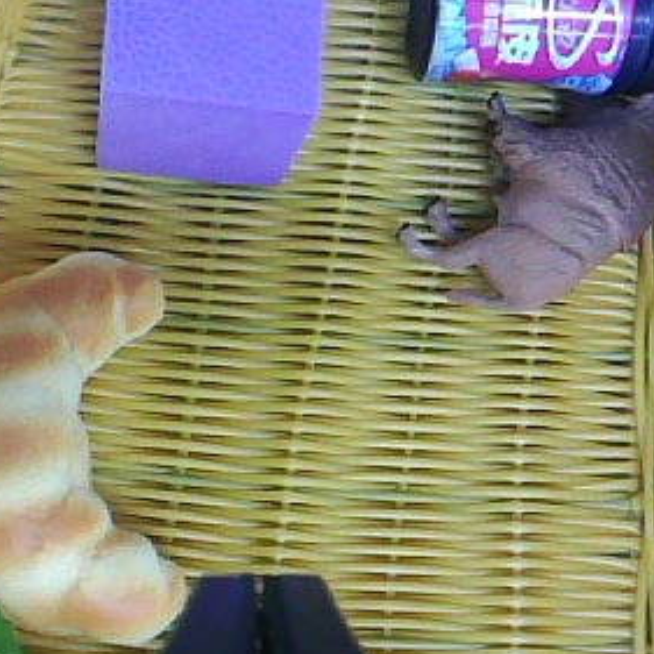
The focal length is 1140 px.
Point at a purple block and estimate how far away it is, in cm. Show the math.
Location: (215, 5)
Endpoints: (105, 32), (321, 48)
Span in the image = sqrt((321 - 105)^2 + (48 - 32)^2) = 217 px
True span ≈ 5.9 cm
Distance from the camera = focal length * true span / span in the image = 1140 * 5.9 / 217 = 31.0 cm
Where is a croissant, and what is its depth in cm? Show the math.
Location: (3, 499)
Endpoints: (25, 278), (52, 631)
Span in the image = sqrt((52 - 25)^2 + (631 - 278)^2) = 354 px
True span ≈ 9.8 cm
Distance from the camera = focal length * true span / span in the image = 1140 * 9.8 / 354 = 31.6 cm
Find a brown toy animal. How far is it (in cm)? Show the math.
Location: (578, 185)
Endpoints: (472, 303), (614, 98)
Span in the image = sqrt((614 - 472)^2 + (303 - 98)^2) = 249 px
True span ≈ 8.0 cm
Distance from the camera = focal length * true span / span in the image = 1140 * 8.0 / 249 = 36.6 cm
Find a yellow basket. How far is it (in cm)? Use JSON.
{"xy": [599, 522], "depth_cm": 34.7}
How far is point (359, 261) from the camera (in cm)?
36.4
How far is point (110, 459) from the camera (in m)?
0.337
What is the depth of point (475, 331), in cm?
36.1
